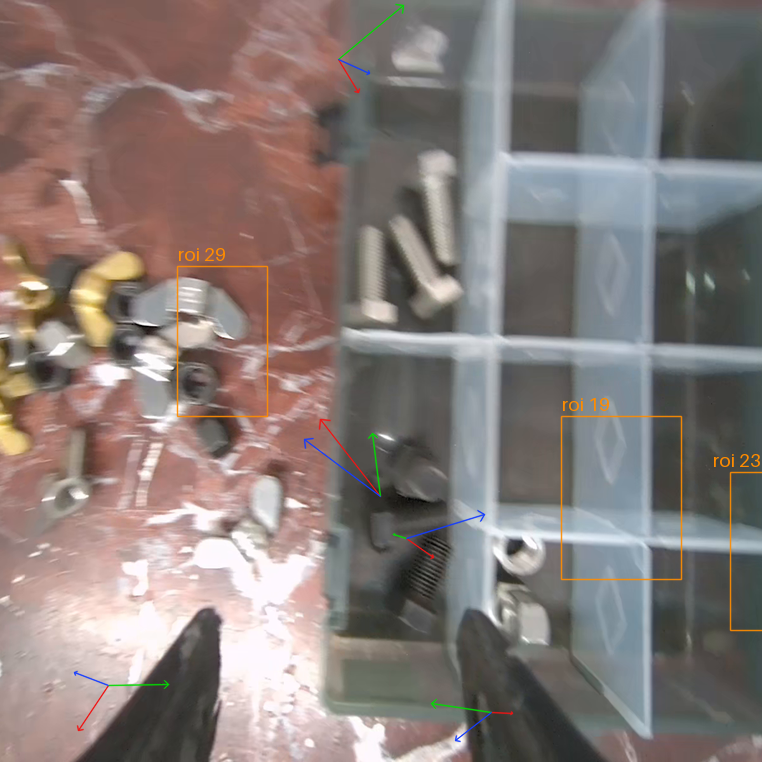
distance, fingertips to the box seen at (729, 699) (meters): 0.22
